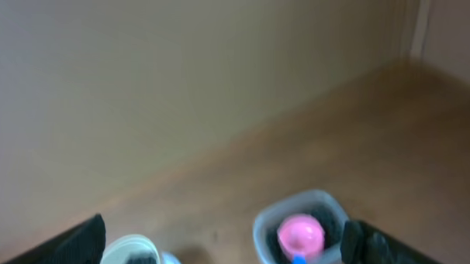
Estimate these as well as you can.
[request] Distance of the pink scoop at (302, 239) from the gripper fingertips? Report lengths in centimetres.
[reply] 39.9
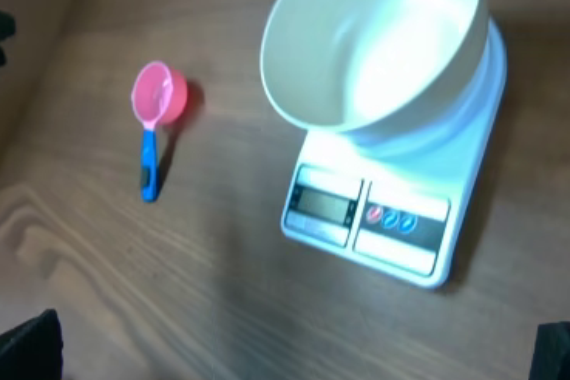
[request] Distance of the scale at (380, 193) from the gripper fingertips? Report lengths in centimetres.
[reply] 28.6
